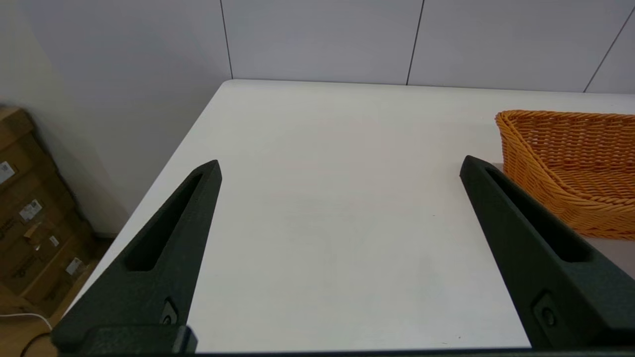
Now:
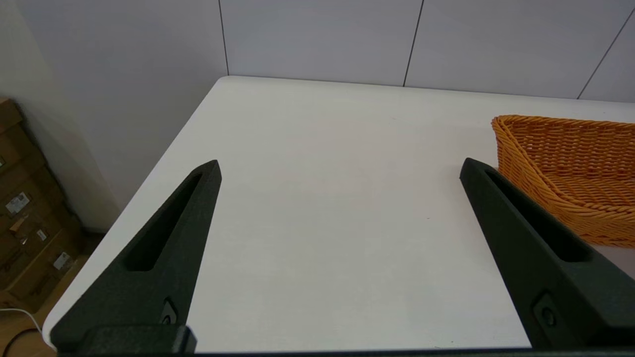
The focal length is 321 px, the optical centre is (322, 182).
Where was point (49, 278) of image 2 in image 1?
[62, 283]
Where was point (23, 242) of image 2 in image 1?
[36, 248]
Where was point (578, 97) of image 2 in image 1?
[584, 90]
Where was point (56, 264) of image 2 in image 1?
[69, 269]
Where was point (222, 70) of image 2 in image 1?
[226, 73]
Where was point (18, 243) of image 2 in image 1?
[32, 249]
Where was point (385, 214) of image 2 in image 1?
[388, 212]
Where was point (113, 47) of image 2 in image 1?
[118, 55]
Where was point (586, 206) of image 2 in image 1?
[593, 199]
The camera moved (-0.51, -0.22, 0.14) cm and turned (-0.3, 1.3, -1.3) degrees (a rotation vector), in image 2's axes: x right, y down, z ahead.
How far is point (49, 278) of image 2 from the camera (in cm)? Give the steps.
Match in image 1: (62, 283)
Lens distortion: small
Corrected for the turn = (62, 283) rotated by (0.3, -1.3, 1.3) degrees = (48, 277)
Disparity in x = 48 − 49 = -1 px, too small to triangulate
Estimated depth ≈ 87.4 cm
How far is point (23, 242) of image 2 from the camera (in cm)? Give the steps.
Match in image 1: (36, 248)
Lens distortion: small
Corrected for the turn = (36, 248) rotated by (0.3, -1.3, 1.3) degrees = (22, 241)
Disparity in x = 22 − 23 = -1 px, too small to triangulate
Estimated depth ≈ 78.0 cm
